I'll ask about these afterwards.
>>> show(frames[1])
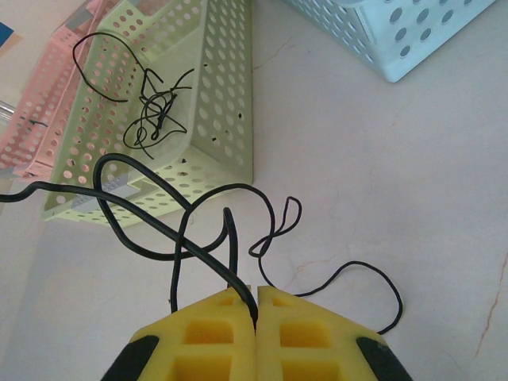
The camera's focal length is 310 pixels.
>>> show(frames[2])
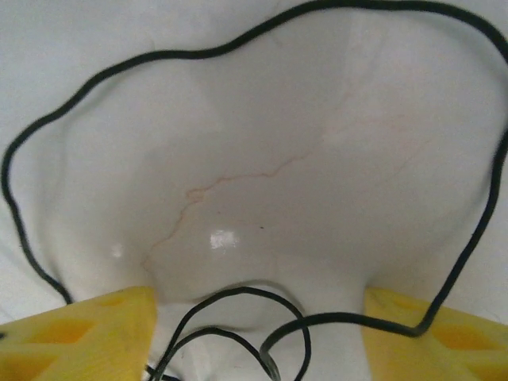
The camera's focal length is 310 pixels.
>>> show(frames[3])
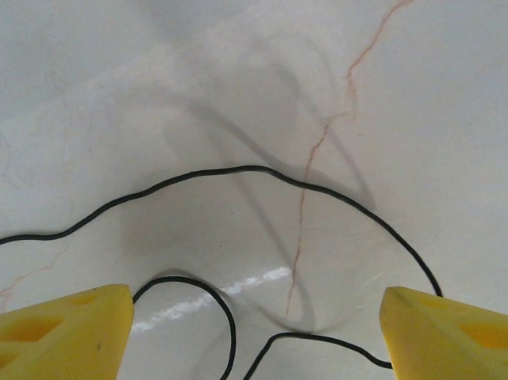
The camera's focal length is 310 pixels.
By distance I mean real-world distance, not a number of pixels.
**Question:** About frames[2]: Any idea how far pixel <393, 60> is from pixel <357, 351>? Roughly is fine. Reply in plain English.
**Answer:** Roughly 3in.

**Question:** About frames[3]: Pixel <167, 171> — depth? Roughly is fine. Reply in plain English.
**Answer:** Roughly 4in from the viewpoint.

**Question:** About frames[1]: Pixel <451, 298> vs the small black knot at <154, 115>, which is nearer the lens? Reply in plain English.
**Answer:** That would be pixel <451, 298>.

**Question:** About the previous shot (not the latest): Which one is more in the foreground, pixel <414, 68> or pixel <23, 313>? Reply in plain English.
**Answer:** It's pixel <414, 68>.

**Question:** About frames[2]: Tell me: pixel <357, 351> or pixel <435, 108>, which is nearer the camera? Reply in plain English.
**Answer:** I'd say pixel <435, 108>.

